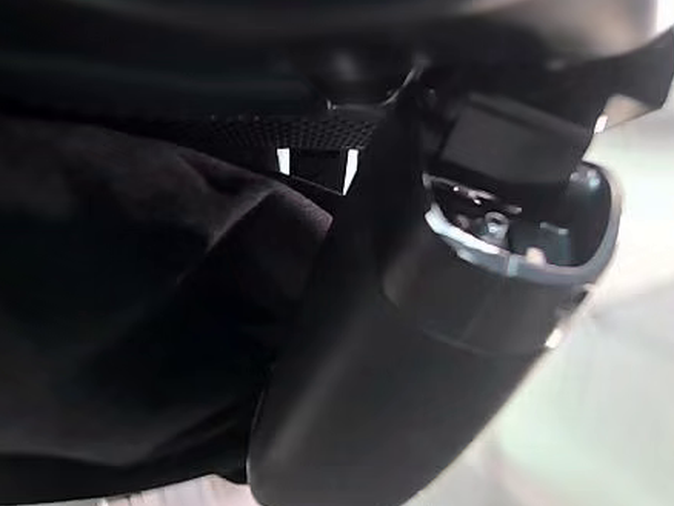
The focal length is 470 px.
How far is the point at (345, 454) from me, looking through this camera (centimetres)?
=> Approx. 7.7 cm
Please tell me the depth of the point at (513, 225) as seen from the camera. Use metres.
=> Approx. 0.060 m
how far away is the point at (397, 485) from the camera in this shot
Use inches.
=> Approx. 3.2 in
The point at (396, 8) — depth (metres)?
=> Approx. 0.047 m
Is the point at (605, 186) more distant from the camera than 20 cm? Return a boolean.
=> False
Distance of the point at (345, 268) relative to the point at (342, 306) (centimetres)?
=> Approx. 0.5 cm
